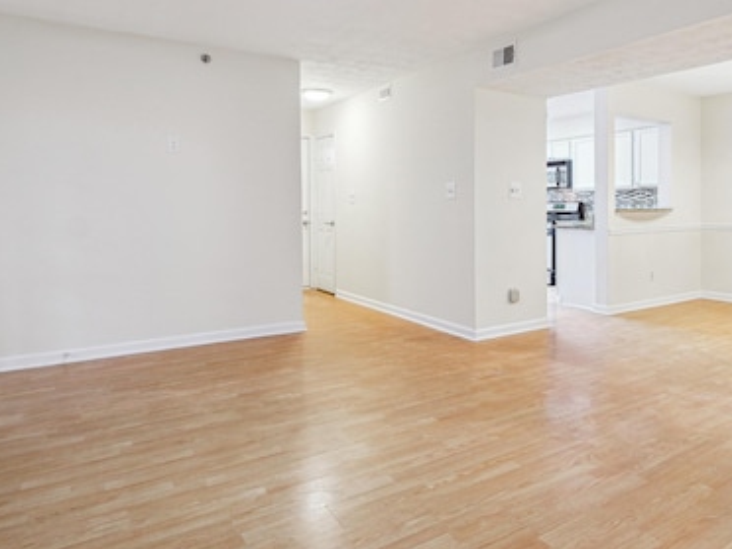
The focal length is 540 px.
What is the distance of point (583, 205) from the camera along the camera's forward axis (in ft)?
21.0

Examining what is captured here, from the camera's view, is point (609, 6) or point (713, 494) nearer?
point (713, 494)

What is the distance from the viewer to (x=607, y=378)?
347 cm

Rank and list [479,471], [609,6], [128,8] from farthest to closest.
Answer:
[128,8]
[609,6]
[479,471]

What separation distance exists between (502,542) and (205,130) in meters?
3.95

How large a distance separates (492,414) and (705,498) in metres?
1.16

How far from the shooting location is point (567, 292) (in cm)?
608

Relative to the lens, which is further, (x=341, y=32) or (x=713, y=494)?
(x=341, y=32)

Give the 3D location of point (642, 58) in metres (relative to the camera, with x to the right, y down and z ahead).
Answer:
(1.87, -1.46, 3.24)

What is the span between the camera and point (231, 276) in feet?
16.2

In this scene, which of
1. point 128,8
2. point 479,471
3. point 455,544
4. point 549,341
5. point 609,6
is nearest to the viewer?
point 455,544

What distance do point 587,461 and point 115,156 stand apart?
3976 millimetres

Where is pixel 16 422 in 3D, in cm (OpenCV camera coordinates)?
(-183, 76, 332)

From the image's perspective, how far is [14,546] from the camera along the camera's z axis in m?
2.15

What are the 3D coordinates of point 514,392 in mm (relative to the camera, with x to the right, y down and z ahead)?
(943, 721, 3315)

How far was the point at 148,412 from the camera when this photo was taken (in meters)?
3.36

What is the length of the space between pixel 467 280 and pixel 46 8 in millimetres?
3665

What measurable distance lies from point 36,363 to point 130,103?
2035 mm

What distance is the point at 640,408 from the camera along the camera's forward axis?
295cm

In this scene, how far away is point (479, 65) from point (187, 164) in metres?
2.57

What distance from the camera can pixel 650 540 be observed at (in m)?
1.83

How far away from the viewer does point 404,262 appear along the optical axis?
5.56 m

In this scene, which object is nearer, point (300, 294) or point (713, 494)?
point (713, 494)
